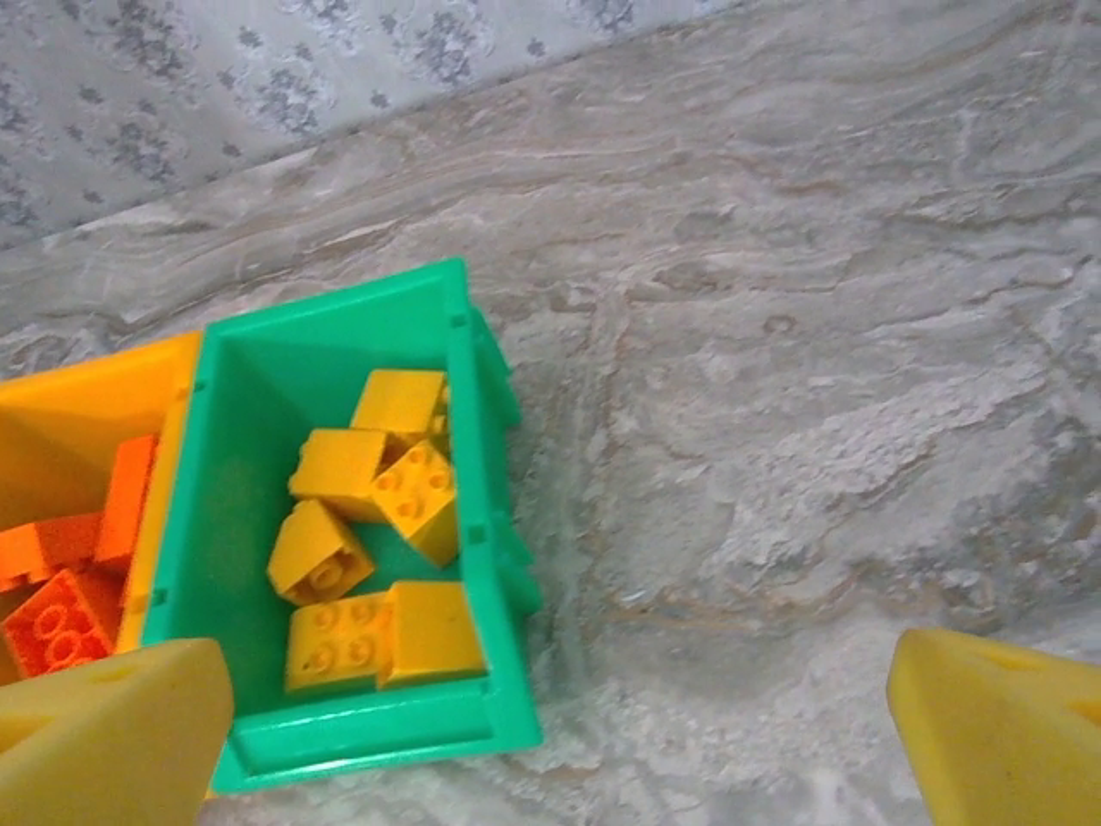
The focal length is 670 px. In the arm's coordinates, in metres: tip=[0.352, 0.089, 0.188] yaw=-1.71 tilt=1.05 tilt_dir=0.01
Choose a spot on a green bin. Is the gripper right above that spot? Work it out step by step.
Green bin: pixel (281, 374)
Spot straight below the gripper: (685, 781)
Error right in the image ≈ -0.156 m
Error up in the image ≈ 0.165 m
Image right, in the arm's axes = (cos(yaw), sin(yaw)) = (cos(-1.71), sin(-1.71)) = (-0.139, -0.990)
Image up, in the arm's axes = (-sin(yaw), cos(yaw)) = (0.990, -0.139)
Move = error right · image right + error up · image up = -0.156 · (-0.139, -0.990) + 0.165 · (0.990, -0.139) = (0.185, 0.132) m
Target = tip + move = (0.352, 0.089) + (0.185, 0.132) = (0.537, 0.221) m
Length of the move = √(0.185² + 0.132²) = 0.227 m
Lined up (within 0.02 m)? 0.227 ≥ 0.02, so no
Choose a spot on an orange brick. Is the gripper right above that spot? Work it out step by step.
Orange brick: pixel (135, 455)
Spot straight below the gripper: (685, 781)
Error right in the image ≈ -0.242 m
Error up in the image ≈ 0.144 m
Image right, in the arm's axes = (cos(yaw), sin(yaw)) = (cos(-1.71), sin(-1.71)) = (-0.139, -0.990)
Image up, in the arm's axes = (-sin(yaw), cos(yaw)) = (0.990, -0.139)
Move = error right · image right + error up · image up = -0.242 · (-0.139, -0.990) + 0.144 · (0.990, -0.139) = (0.176, 0.220) m
Target = tip + move = (0.352, 0.089) + (0.176, 0.220) = (0.528, 0.309) m
Length of the move = √(0.176² + 0.220²) = 0.282 m
Lined up (within 0.02 m)? 0.282 ≥ 0.02, so no
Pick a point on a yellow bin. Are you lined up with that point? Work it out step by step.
Yellow bin: pixel (66, 417)
Spot straight below the gripper: (685, 781)
Error right in the image ≈ -0.260 m
Error up in the image ≈ 0.152 m
Image right, in the arm's axes = (cos(yaw), sin(yaw)) = (cos(-1.71), sin(-1.71)) = (-0.139, -0.990)
Image up, in the arm's axes = (-sin(yaw), cos(yaw)) = (0.990, -0.139)
Move = error right · image right + error up · image up = -0.260 · (-0.139, -0.990) + 0.152 · (0.990, -0.139) = (0.187, 0.236) m
Target = tip + move = (0.352, 0.089) + (0.187, 0.236) = (0.539, 0.325) m
Length of the move = √(0.187² + 0.236²) = 0.301 m
Lined up (within 0.02 m)? 0.301 ≥ 0.02, so no
